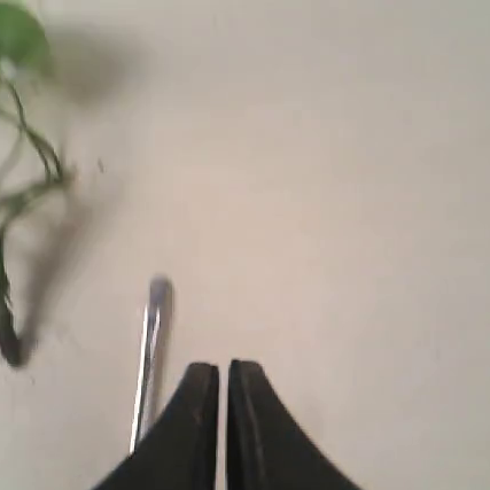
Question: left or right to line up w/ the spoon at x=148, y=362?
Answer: The answer is left.

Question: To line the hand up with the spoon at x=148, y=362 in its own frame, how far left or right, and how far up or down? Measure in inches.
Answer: The gripper should go 1.8in left and 4.4in down.

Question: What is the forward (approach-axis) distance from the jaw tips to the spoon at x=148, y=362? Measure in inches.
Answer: 7.8in in the pointing direction.

